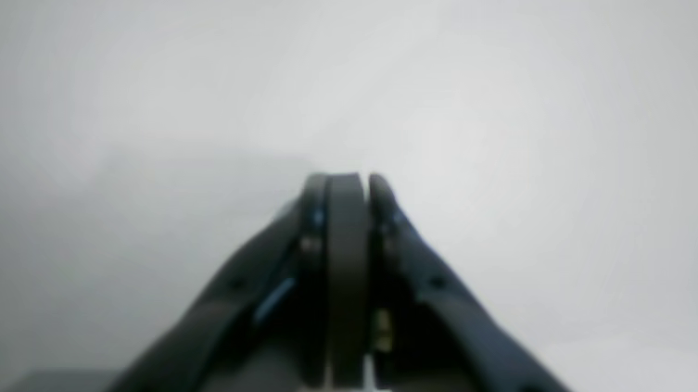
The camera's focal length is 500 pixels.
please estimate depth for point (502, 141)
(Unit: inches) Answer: 5.1 in
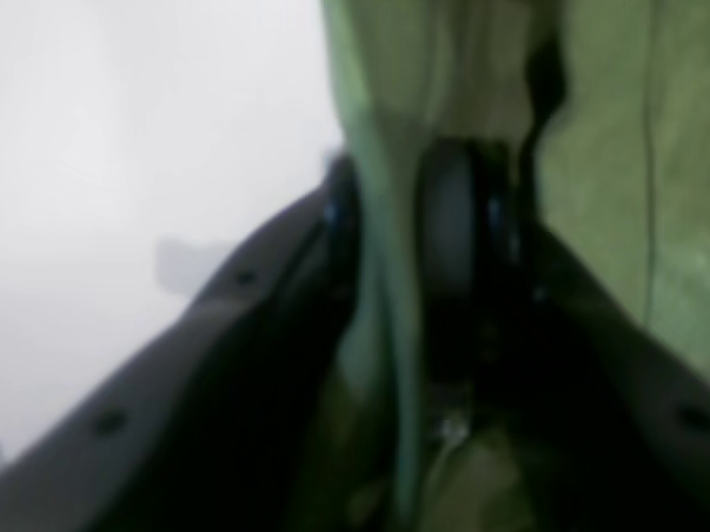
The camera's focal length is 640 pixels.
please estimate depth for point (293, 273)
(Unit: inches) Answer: 3.3 in
